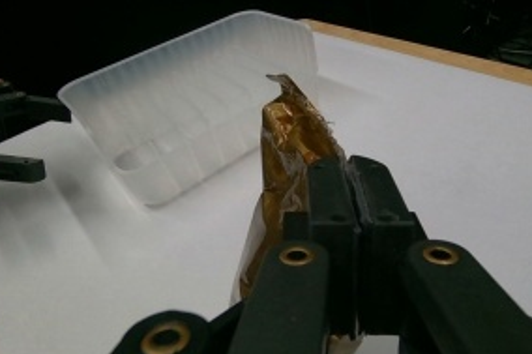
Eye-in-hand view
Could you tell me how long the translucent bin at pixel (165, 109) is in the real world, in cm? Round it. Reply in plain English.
The real-world length of the translucent bin at pixel (165, 109) comes to approximately 25 cm.
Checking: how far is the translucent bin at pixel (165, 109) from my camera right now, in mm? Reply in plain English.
The translucent bin at pixel (165, 109) sits 466 mm from the camera.
